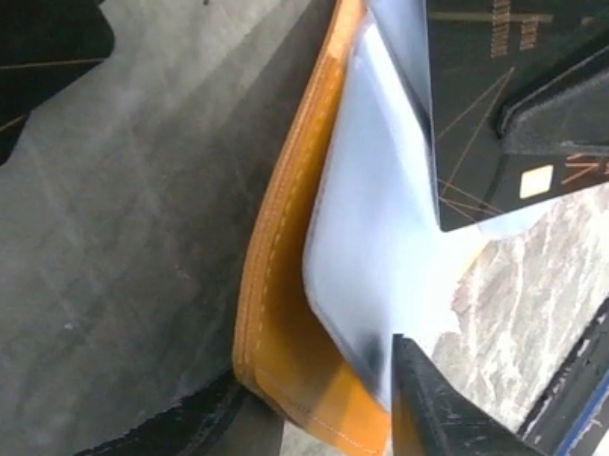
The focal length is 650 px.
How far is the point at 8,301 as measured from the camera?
0.107 metres

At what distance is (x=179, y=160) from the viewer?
0.392 feet

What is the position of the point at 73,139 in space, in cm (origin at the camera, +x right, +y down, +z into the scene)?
(-3.5, -1.3, 10.6)

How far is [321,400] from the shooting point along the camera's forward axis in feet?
0.441

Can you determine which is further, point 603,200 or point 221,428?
point 603,200

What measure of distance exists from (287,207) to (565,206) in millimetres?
154

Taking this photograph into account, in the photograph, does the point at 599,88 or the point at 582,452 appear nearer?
the point at 599,88

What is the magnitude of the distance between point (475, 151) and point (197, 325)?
0.074m

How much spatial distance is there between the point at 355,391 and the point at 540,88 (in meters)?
0.079

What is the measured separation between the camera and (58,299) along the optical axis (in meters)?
0.113

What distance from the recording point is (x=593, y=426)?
0.352 m

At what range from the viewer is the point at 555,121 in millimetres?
141

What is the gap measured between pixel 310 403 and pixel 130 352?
0.037m

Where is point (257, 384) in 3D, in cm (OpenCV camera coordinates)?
(-0.8, 2.7, 11.2)

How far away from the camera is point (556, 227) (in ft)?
0.784

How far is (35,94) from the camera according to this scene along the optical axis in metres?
0.093

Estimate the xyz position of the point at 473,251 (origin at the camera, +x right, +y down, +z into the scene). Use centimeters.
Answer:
(5.2, 0.7, 19.8)

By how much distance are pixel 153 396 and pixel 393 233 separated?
6.3 centimetres

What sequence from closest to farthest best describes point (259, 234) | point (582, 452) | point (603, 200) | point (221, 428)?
point (221, 428) < point (259, 234) < point (603, 200) < point (582, 452)

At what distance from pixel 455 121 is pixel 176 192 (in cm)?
6.2

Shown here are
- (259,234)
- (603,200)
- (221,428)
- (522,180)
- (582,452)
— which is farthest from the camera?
(582,452)

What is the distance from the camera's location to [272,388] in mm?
119

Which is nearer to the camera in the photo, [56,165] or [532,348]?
[56,165]
